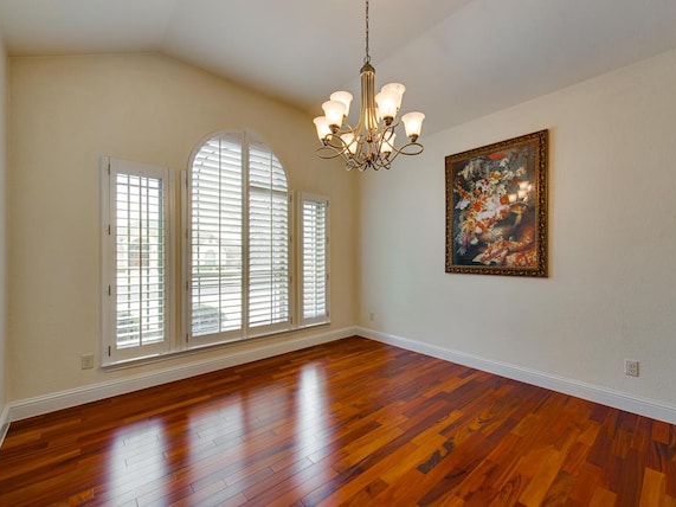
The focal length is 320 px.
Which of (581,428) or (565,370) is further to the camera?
(565,370)

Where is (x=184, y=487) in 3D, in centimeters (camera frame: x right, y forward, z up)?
(-85, 180, -130)

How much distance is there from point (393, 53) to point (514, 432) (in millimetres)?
3429

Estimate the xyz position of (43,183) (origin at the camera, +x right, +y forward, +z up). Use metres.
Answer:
(-2.36, 2.65, 0.57)

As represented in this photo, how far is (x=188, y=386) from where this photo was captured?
3144mm

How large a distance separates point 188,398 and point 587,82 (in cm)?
451

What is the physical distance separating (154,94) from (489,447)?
4122 mm

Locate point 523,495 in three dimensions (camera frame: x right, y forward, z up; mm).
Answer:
(996, 1664, -1294)

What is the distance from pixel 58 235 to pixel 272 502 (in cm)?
265

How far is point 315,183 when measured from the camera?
4.42 metres

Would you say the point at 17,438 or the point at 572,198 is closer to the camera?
the point at 17,438

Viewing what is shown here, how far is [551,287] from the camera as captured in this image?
2951mm

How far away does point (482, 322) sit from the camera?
136 inches

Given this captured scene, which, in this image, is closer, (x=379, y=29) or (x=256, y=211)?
(x=379, y=29)

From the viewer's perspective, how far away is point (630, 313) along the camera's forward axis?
2519 mm

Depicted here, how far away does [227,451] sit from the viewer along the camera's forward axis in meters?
2.11

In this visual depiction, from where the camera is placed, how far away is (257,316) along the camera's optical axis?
3.82 meters

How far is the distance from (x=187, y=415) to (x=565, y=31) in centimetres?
422

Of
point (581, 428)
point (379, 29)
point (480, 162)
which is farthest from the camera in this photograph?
point (480, 162)

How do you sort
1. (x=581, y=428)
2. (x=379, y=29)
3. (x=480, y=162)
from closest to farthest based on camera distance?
(x=581, y=428)
(x=379, y=29)
(x=480, y=162)

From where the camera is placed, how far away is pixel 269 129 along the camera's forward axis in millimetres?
3957

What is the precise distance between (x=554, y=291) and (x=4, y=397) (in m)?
4.61

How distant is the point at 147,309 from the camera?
3.07 m
